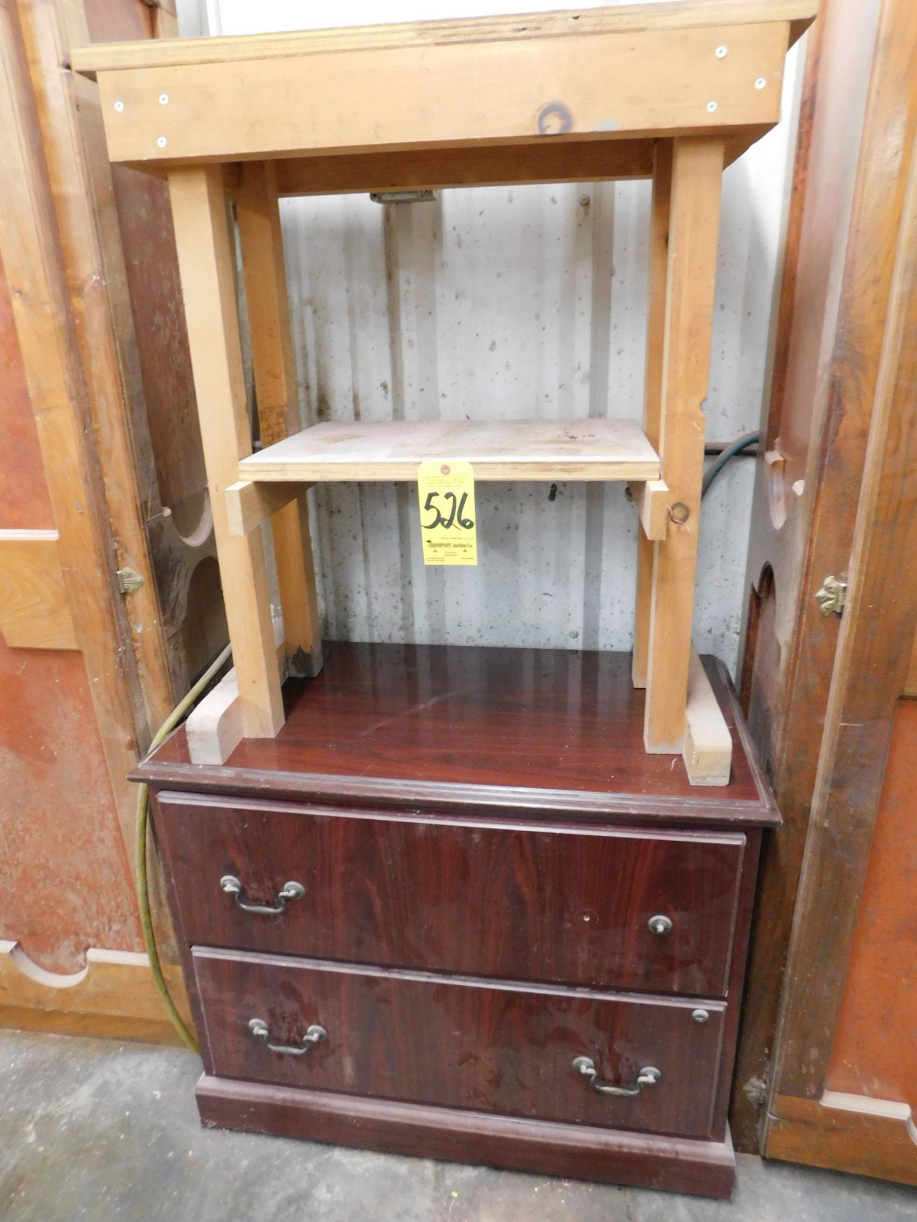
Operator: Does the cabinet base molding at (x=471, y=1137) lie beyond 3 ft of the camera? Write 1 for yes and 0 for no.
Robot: 1
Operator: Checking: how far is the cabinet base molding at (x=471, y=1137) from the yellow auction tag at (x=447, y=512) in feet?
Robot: 3.3
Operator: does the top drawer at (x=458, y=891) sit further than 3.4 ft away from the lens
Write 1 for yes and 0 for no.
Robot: 1
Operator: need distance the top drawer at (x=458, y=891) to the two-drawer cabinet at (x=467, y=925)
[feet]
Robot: 0.2
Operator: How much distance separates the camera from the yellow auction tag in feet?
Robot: 4.3
